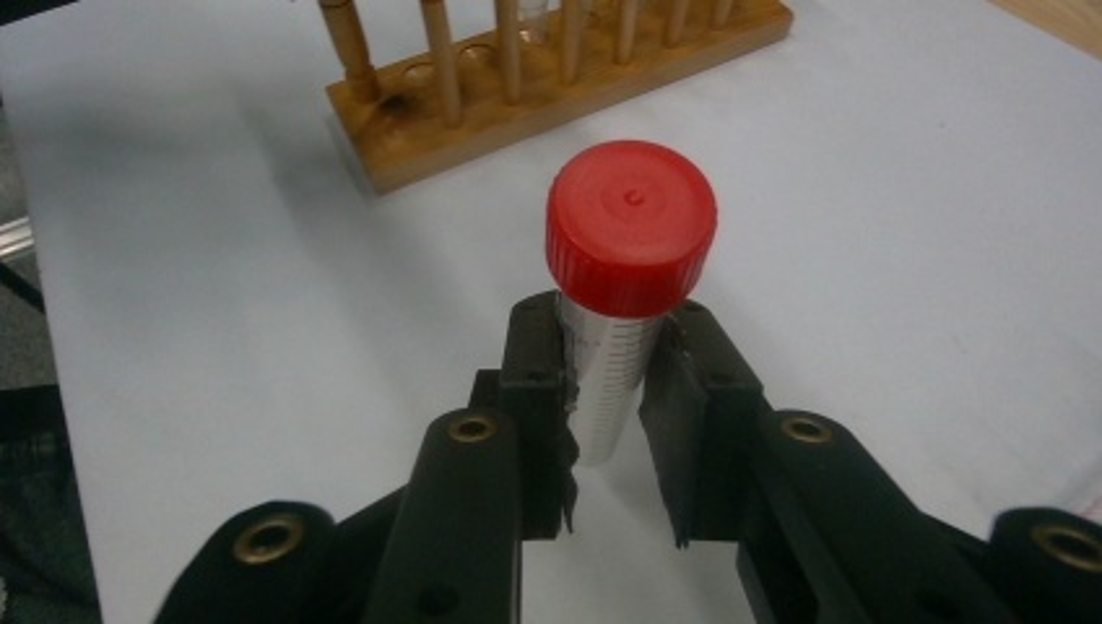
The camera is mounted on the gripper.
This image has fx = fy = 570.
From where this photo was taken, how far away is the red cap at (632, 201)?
Around 6.1 cm.
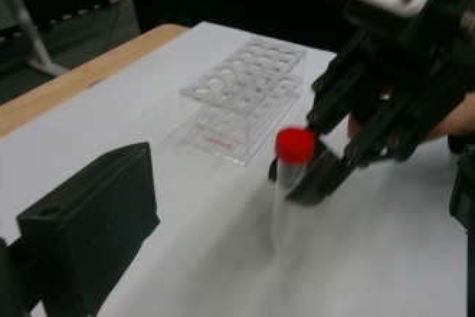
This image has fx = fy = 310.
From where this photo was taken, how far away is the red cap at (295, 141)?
Around 16.7 cm.
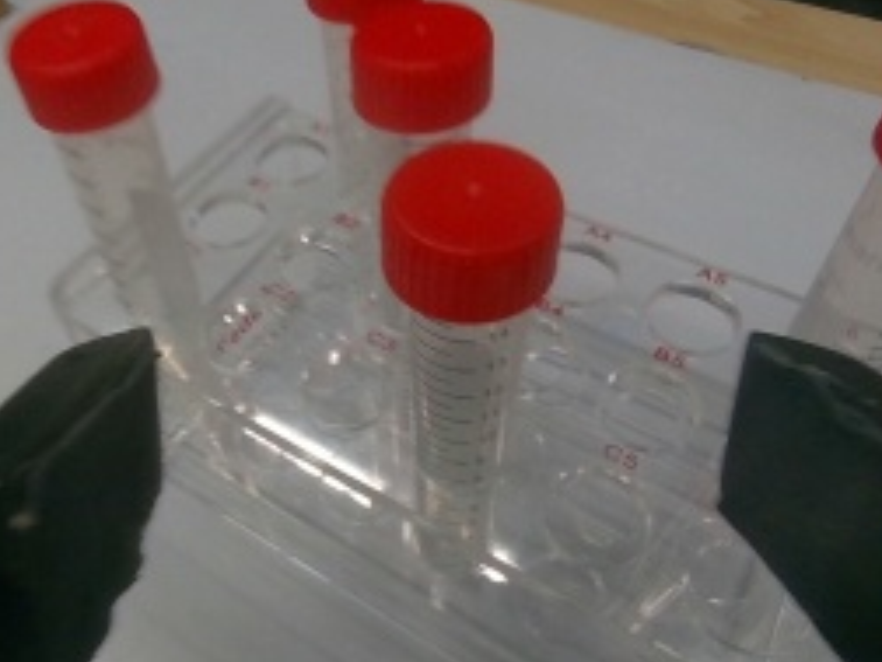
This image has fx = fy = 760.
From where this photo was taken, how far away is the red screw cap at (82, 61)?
Around 10.8 cm.
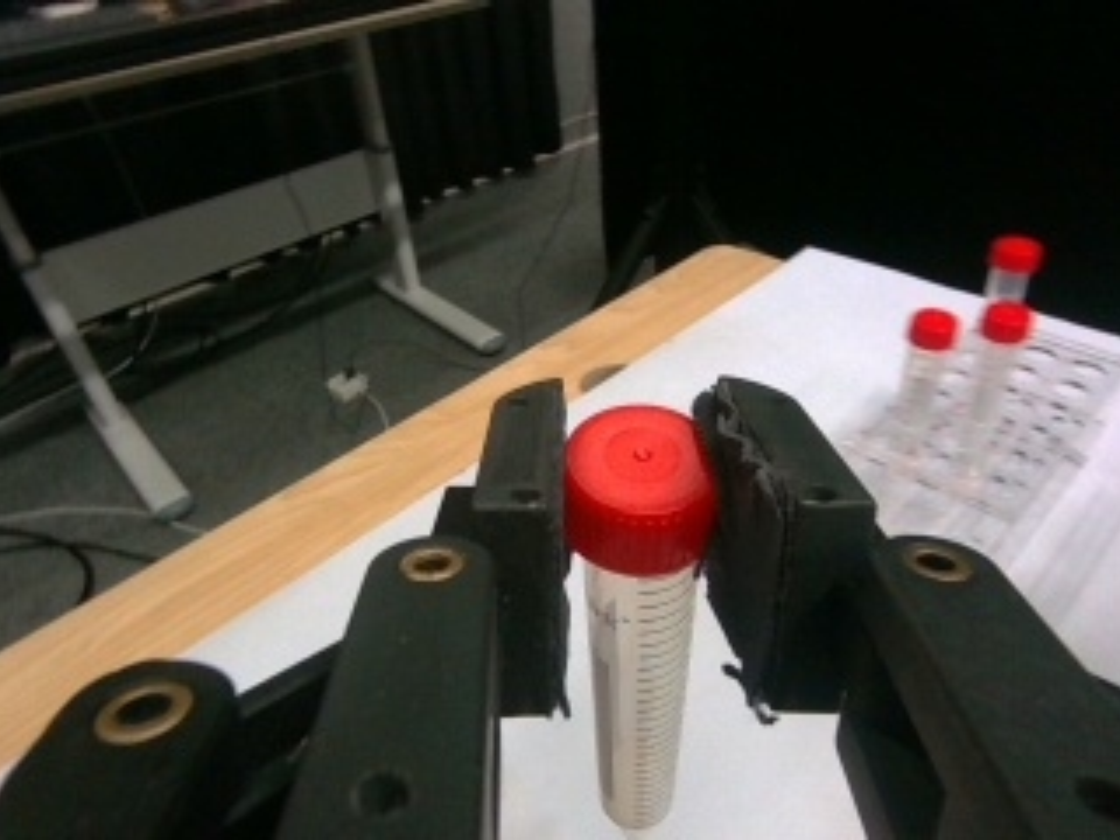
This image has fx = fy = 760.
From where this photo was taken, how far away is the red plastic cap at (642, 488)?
Around 8.3 cm.
